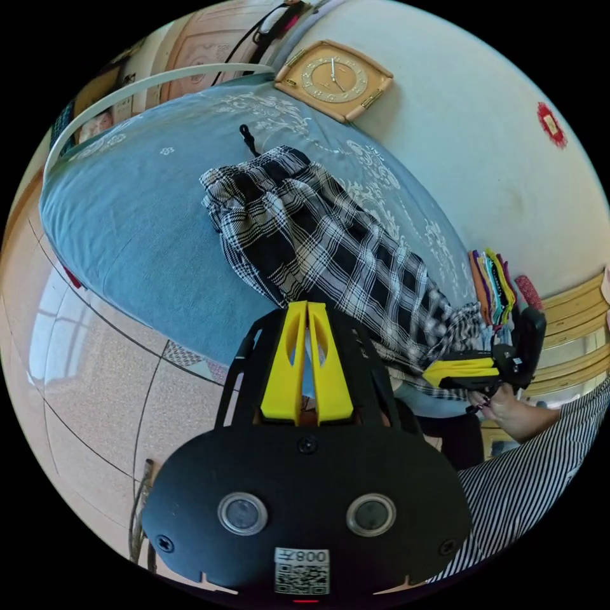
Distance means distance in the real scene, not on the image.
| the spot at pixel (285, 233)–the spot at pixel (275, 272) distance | 2.4 inches |
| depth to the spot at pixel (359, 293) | 11.5 inches |
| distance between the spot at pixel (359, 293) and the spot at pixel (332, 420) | 10.0 inches |
